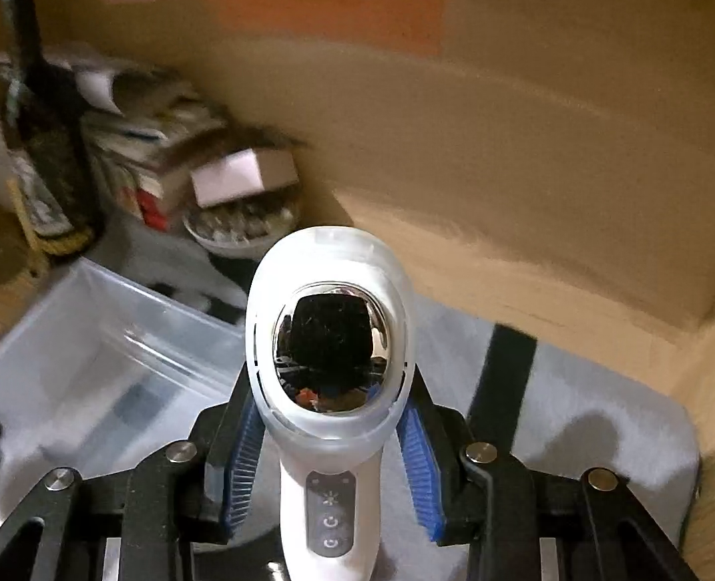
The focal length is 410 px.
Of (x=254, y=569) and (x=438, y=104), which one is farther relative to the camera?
(x=438, y=104)

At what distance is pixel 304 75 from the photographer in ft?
1.067

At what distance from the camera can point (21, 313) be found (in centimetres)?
31.0

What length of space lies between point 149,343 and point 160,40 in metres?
0.318

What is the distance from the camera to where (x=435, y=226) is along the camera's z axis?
373 mm

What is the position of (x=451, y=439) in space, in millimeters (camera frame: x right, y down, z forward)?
(22, 34, 90)

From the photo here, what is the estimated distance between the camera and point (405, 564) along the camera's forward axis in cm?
20.9

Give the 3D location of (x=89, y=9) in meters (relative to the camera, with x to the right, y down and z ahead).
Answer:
(-0.323, -0.345, 0.338)

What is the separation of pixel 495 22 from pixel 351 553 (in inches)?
12.72

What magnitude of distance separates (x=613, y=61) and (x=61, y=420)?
18.90 inches

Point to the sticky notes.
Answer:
(332, 6)

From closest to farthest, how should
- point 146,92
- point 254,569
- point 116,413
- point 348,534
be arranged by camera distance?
point 348,534 < point 254,569 < point 116,413 < point 146,92

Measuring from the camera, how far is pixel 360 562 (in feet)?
0.410

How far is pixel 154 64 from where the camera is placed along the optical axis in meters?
0.366

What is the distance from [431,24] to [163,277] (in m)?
0.313

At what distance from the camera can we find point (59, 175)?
10.42 inches

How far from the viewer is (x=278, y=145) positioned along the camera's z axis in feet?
1.150

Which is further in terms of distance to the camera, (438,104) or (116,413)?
(438,104)
